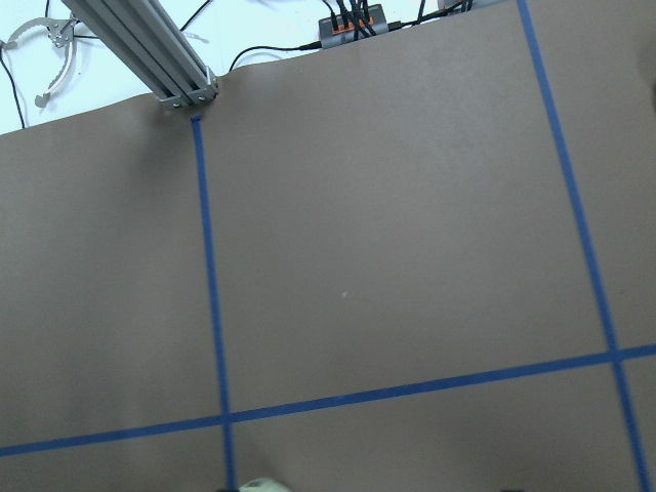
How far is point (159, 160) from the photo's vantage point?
577 mm

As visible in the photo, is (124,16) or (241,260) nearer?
(124,16)

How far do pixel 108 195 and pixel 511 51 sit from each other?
0.504m

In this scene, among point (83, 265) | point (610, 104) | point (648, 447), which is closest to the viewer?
point (648, 447)

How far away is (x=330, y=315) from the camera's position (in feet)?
1.663

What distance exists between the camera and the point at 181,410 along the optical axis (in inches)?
20.19

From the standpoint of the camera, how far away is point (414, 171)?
52.3 cm

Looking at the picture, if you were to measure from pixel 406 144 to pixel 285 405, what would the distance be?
0.313 metres

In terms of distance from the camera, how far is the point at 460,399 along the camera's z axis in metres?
0.469

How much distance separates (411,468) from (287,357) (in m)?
0.166

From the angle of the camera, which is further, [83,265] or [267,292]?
[83,265]

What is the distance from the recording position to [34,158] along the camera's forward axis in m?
0.607

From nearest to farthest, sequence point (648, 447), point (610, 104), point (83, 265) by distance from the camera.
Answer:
point (648, 447), point (610, 104), point (83, 265)

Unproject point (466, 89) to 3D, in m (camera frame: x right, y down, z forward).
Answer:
(0.156, -0.174, 0.532)

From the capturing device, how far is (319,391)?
19.42 inches

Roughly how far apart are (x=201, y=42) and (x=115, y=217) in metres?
0.319

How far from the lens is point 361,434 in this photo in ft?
1.569

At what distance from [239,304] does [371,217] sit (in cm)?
17.6

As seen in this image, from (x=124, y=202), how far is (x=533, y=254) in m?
0.470

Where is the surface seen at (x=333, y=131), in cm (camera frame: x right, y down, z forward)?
(0.6, -13.0, 54.8)

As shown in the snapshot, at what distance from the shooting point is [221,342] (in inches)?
20.50

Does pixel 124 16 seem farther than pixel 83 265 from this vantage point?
No

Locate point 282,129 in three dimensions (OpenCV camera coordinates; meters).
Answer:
(-0.054, -0.136, 0.559)
